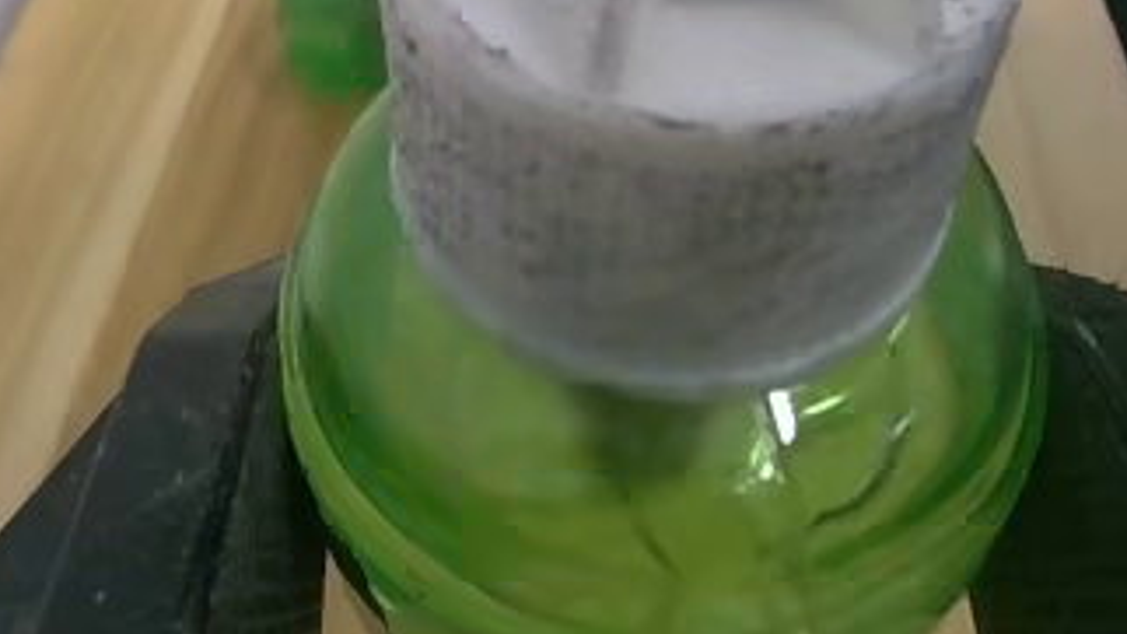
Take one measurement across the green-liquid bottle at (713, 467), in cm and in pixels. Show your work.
Real size ≈ 3.8 cm
Opposite edges: (292, 425), (1013, 497)
Size in the image = √((1013 − 292)² + (497 − 425)²) = 725 px
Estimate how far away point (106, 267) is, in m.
0.289
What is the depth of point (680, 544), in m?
0.064
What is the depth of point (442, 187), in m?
0.060
